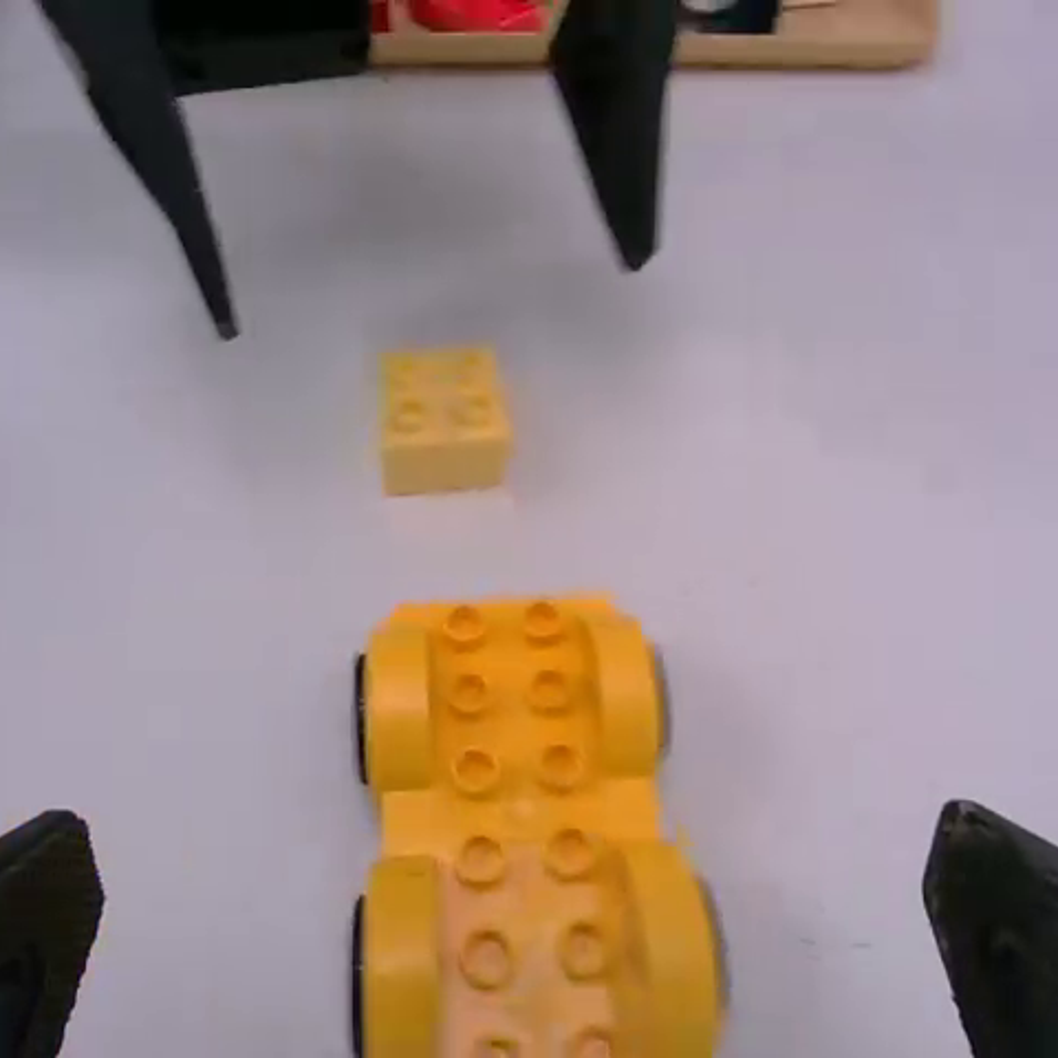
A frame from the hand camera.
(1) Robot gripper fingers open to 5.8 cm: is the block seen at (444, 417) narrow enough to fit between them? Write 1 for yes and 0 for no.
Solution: 1
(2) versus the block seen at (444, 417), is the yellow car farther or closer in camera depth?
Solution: closer
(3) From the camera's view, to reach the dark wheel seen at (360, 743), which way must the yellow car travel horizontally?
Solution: left
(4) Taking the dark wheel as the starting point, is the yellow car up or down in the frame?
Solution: down
